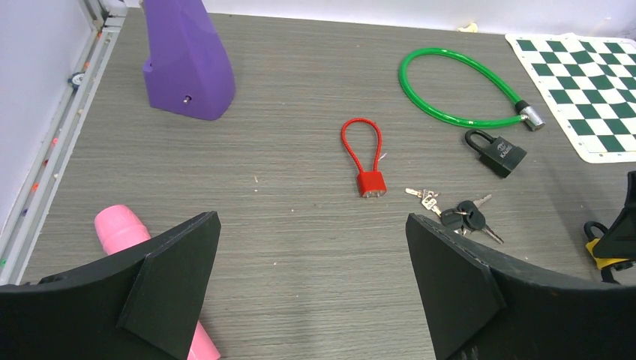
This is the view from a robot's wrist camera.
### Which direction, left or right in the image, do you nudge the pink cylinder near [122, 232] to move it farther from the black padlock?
left

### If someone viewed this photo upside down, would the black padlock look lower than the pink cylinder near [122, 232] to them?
yes

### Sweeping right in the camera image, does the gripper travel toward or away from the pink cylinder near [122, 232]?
away from

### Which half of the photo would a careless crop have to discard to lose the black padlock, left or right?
right

